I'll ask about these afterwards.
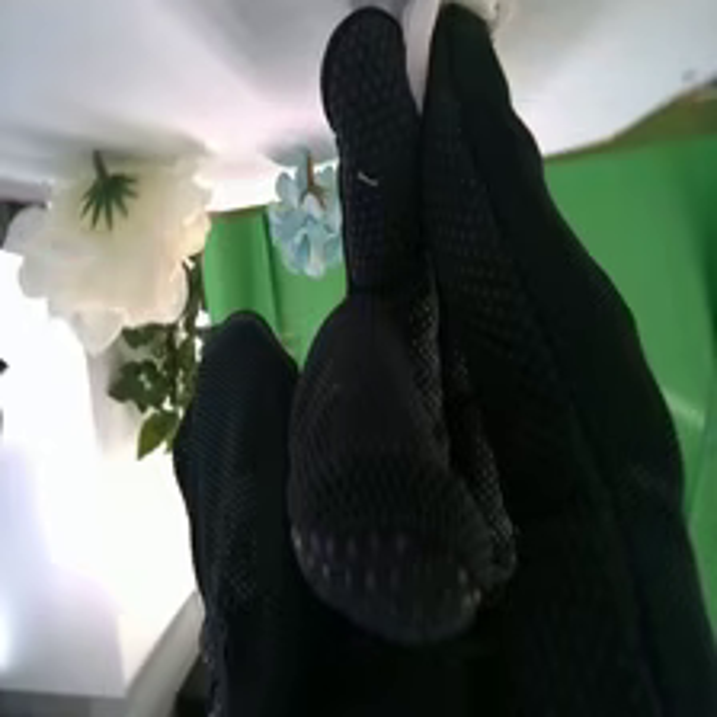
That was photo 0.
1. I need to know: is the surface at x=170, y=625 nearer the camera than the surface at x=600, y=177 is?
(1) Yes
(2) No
2
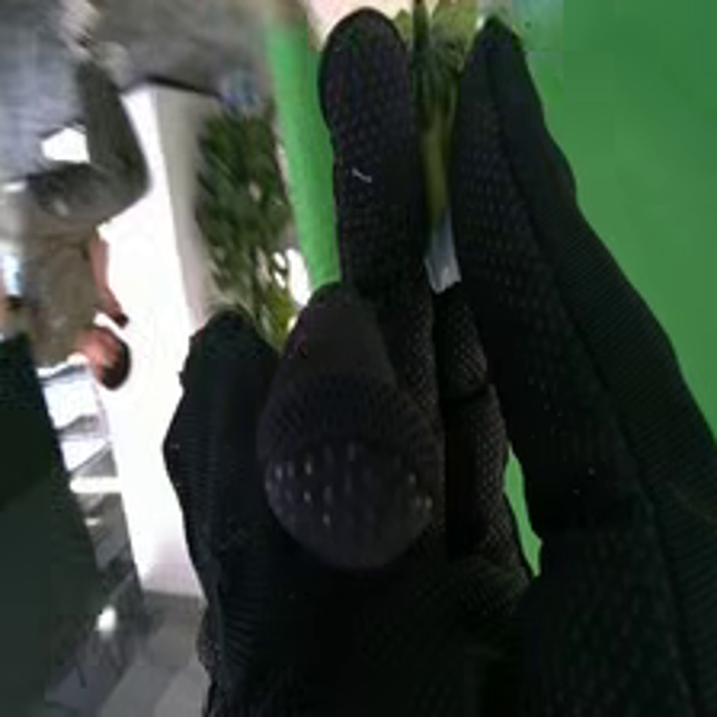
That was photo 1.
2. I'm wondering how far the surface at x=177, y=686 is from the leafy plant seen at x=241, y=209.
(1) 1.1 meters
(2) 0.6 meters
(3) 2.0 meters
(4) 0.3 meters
3
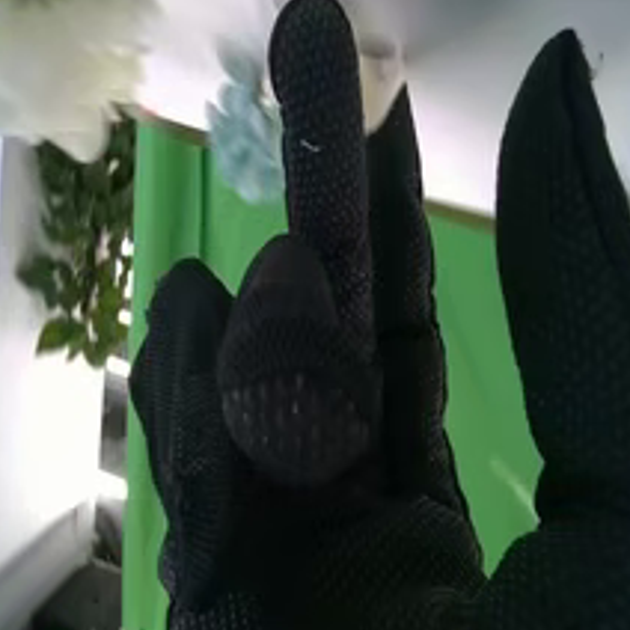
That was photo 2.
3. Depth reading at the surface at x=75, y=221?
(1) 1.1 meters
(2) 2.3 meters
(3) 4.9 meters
2
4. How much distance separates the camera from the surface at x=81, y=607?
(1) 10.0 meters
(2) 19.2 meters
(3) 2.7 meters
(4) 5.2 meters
3
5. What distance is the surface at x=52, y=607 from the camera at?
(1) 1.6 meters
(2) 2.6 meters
2
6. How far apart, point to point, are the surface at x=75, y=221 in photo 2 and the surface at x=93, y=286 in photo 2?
0.3 meters
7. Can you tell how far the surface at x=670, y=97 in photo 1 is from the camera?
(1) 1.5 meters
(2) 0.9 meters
2
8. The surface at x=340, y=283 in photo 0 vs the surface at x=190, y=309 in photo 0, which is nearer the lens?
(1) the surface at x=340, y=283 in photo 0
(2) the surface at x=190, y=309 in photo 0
1
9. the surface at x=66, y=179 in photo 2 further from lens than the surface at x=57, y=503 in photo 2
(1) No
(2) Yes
1
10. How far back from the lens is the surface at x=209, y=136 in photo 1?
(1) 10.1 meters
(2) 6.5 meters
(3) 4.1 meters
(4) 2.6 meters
4
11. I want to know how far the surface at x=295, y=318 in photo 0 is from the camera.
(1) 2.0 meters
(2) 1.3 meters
2
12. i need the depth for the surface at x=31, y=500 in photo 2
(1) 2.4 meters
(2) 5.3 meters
1
